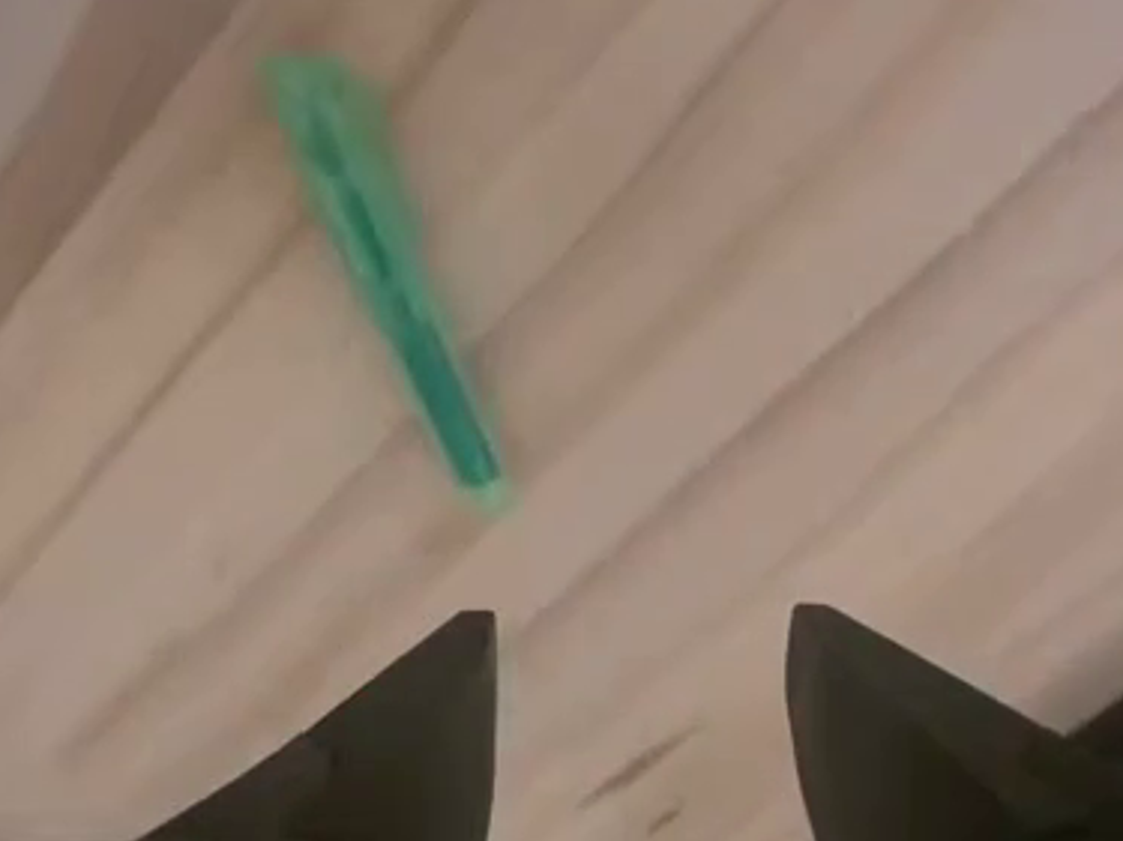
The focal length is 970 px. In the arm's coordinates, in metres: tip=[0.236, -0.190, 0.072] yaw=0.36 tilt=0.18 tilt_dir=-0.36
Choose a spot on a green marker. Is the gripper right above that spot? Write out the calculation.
Green marker: at (330, 112)
Where the gripper would land: (546, 356)
Offset right in the image: about -0.037 m
Offset up in the image: about 0.047 m
Image right, in the arm's axes = (cos(yaw), sin(yaw)) = (cos(0.36), sin(0.36)) = (0.936, 0.352)
Image up, in the arm's axes = (-sin(yaw), cos(yaw)) = (-0.352, 0.936)
Move = offset right * image right + offset up * image up = -0.037 * (0.936, 0.352) + 0.047 * (-0.352, 0.936) = (-0.051, 0.031) m
Target = tip + move = (0.236, -0.190) + (-0.051, 0.031) = (0.185, -0.159) m
Length of the move = sqrt((-0.051)^2 + 0.031^2) = 0.060 m
Lined up (within 0.02 m)? 0.060 >= 0.02, so no
